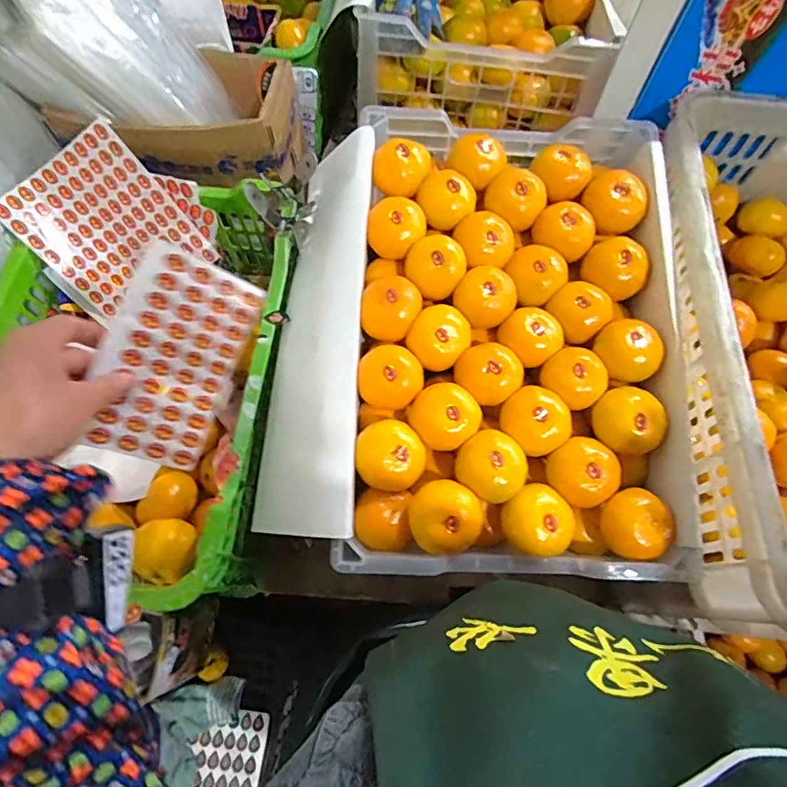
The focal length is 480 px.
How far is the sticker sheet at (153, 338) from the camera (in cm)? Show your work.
Endpoints: (214, 263), (123, 491)
Physical size ≈ 19.5 cm
Size in pixels = √((214 − 123)² + (491 − 263)²) = 245 px
Depth = focal length × physical size / size in pixels = 480 × 19.5 / 245 = 38.2 cm
